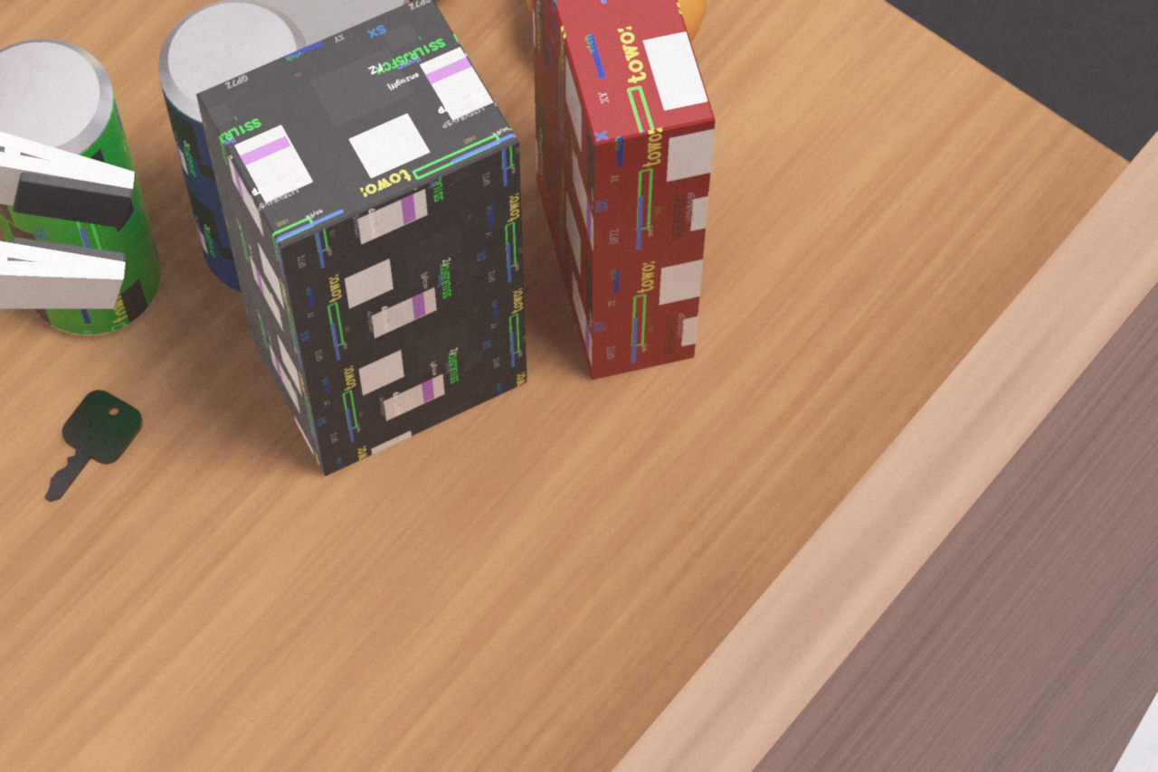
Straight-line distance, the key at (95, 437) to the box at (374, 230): 19.8cm.
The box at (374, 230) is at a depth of 89.0cm.
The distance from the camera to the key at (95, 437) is 103.3cm.
